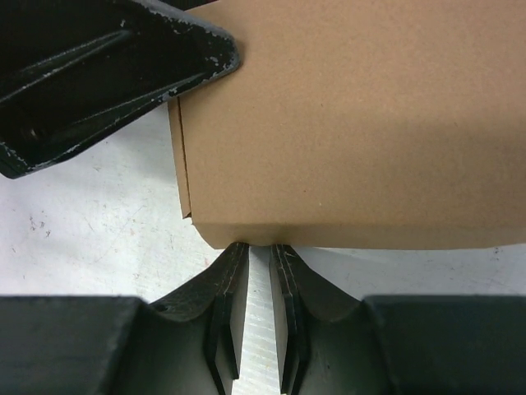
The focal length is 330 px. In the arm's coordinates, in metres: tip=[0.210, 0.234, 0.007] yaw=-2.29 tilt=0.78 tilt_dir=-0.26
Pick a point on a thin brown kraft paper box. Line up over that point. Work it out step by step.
Thin brown kraft paper box: pixel (366, 127)
Where the gripper would land: (254, 237)
Error right in the picture ~ 0.049 m
Error up in the picture ~ 0.049 m
Picture right, in the arm's axes = (cos(yaw), sin(yaw)) = (cos(-2.29), sin(-2.29)) = (-0.659, -0.752)
Picture up, in the arm's axes = (-sin(yaw), cos(yaw)) = (0.752, -0.659)
Move = error right * picture right + error up * picture up = 0.049 * (-0.659, -0.752) + 0.049 * (0.752, -0.659) = (0.005, -0.069) m
New position = tip + move = (0.210, 0.234) + (0.005, -0.069) = (0.215, 0.165) m
Length of the move = sqrt(0.005**2 + (-0.069)**2) = 0.069 m
Already lined up (within 0.02 m)? 0.069 >= 0.02, so no
